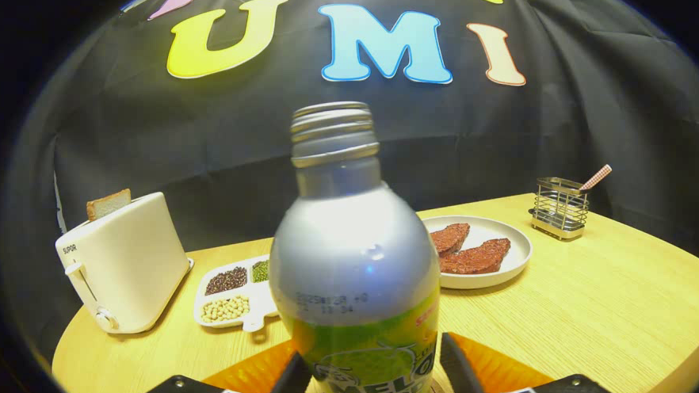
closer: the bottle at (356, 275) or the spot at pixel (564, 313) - the bottle at (356, 275)
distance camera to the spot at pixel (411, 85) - 0.584m
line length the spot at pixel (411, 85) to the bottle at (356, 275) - 0.638m
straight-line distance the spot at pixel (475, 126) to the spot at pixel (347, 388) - 0.728m
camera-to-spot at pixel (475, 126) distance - 0.636m
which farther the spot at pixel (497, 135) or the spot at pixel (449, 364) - the spot at pixel (497, 135)
